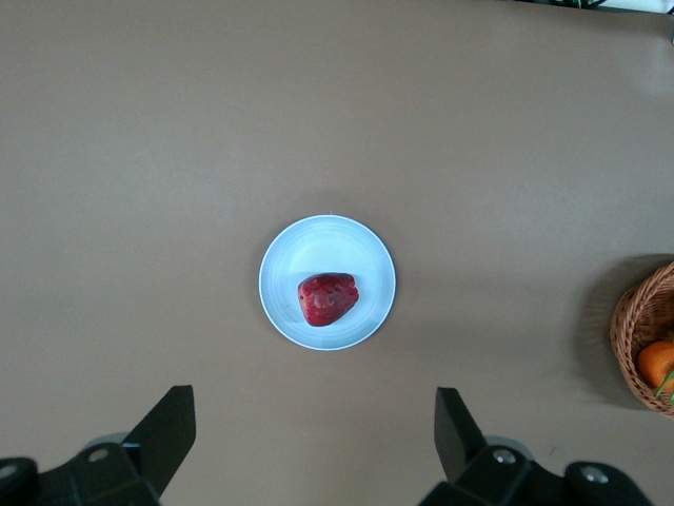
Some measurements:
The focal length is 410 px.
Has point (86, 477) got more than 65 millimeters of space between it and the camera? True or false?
true
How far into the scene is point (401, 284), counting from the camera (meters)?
0.627 meters
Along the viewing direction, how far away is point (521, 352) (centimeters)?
64.1 centimeters
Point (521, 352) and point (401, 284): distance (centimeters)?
22.1 centimeters
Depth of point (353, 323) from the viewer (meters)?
0.617 meters
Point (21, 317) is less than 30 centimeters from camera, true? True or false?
false
